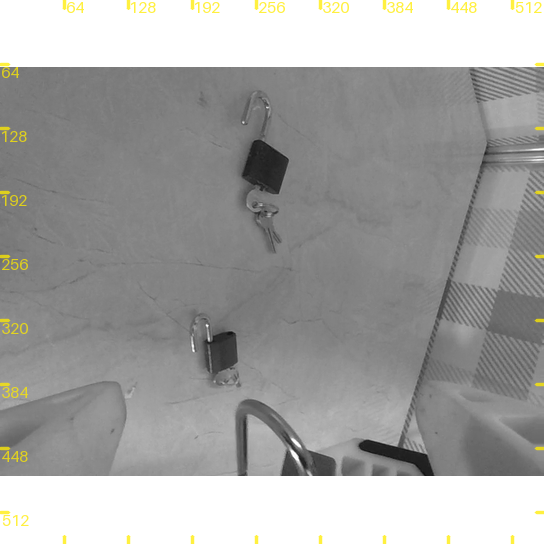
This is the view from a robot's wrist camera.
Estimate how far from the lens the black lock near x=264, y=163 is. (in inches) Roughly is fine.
9 inches
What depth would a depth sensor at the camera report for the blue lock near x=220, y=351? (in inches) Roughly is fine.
10 inches
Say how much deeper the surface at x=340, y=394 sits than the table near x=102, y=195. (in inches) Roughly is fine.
10 inches
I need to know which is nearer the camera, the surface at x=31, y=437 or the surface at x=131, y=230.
the surface at x=31, y=437
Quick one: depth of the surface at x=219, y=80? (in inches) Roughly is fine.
8 inches
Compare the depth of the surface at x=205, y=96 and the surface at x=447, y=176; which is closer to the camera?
the surface at x=205, y=96
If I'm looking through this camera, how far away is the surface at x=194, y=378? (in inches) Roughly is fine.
10 inches
